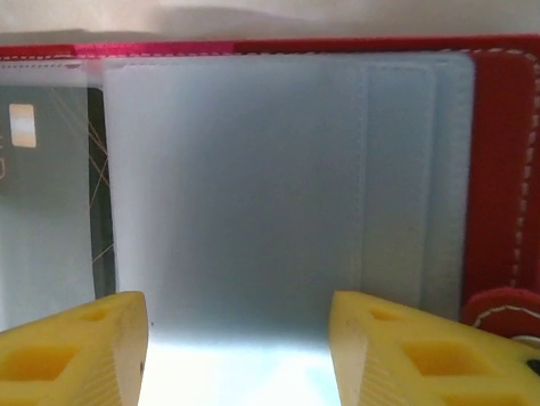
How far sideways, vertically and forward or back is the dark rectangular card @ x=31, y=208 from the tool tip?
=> Left by 2.2 in / up by 0.2 in / forward by 1.3 in
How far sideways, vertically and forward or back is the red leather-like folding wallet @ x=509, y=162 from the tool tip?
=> Right by 1.8 in / up by 1.4 in / back by 0.0 in
